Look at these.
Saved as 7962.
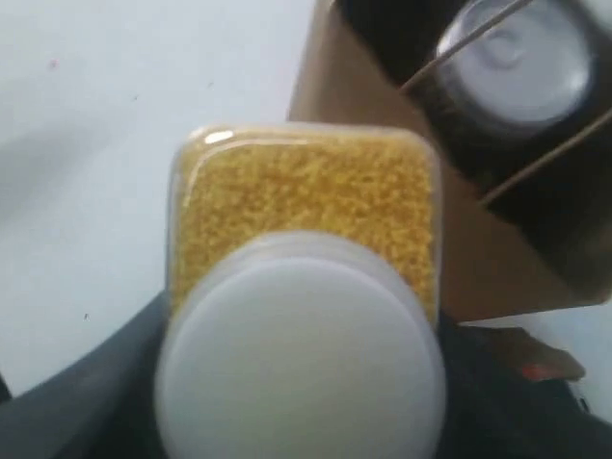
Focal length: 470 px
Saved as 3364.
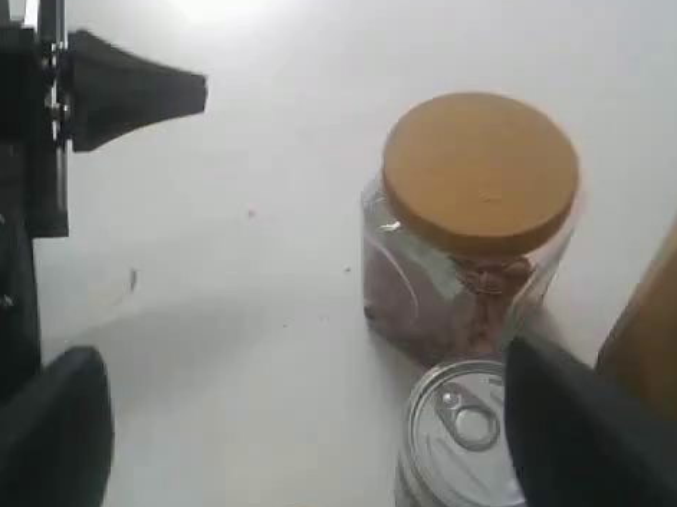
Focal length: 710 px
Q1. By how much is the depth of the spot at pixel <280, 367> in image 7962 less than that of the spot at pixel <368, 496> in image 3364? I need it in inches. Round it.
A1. 13

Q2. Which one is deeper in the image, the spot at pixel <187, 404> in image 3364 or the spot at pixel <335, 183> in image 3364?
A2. spot at pixel <335, 183> in image 3364

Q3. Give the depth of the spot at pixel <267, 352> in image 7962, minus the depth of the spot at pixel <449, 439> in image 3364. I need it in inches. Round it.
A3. -9

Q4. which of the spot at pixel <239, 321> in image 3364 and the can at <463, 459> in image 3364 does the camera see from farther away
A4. spot at pixel <239, 321> in image 3364

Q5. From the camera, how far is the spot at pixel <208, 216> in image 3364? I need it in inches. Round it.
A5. 21

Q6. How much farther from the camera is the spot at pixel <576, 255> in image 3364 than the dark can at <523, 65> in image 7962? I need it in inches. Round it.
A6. 11

